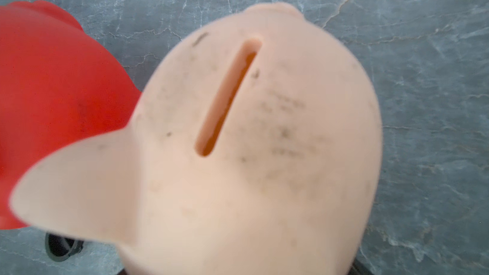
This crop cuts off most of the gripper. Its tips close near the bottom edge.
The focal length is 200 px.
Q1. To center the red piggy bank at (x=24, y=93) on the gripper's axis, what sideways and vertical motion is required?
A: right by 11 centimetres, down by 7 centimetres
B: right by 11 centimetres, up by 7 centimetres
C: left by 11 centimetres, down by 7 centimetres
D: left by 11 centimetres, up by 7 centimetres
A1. D

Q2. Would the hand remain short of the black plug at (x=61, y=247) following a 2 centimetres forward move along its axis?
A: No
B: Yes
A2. B

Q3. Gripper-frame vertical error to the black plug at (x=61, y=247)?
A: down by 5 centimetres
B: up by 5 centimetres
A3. A

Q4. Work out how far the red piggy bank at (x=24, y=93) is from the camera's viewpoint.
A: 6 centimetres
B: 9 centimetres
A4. B

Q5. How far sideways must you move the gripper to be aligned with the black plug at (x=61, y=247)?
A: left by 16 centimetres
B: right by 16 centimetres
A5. A

